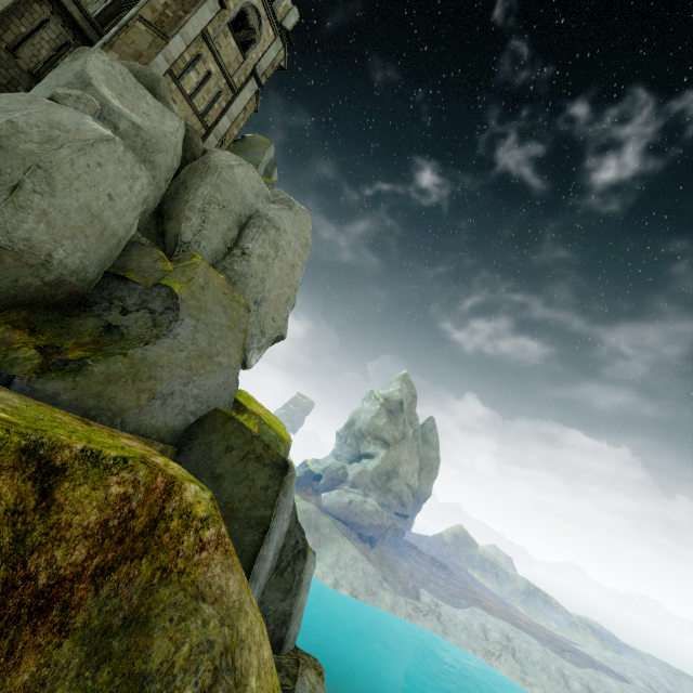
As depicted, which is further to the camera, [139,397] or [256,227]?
[256,227]

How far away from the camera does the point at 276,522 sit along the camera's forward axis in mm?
10344

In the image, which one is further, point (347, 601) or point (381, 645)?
point (347, 601)

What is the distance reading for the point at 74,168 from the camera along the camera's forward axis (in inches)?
375

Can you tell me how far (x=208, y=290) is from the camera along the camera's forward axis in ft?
42.1

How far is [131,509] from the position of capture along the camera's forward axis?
6.09 m

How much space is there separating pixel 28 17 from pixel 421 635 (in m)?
53.5

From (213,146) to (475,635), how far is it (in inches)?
2021

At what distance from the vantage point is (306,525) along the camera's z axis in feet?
144

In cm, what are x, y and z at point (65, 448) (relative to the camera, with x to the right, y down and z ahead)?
(-466, 170, 575)

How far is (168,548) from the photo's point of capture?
6.11m

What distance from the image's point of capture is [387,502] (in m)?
51.2

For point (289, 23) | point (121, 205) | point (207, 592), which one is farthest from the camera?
point (289, 23)

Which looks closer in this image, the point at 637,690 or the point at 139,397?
the point at 139,397

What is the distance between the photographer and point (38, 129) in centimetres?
938

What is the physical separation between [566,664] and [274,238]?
5142cm

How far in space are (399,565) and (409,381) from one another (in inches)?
1305

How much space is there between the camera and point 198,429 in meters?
11.2

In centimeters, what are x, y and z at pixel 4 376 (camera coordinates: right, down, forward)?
(-818, 71, 830)

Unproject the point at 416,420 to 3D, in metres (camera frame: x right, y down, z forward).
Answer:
(13.20, 14.02, 65.50)

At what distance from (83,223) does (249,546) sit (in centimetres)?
1046

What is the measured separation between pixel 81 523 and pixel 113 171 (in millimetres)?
9995

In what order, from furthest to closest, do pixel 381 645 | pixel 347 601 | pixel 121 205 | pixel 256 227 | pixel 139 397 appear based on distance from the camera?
pixel 347 601
pixel 381 645
pixel 256 227
pixel 121 205
pixel 139 397
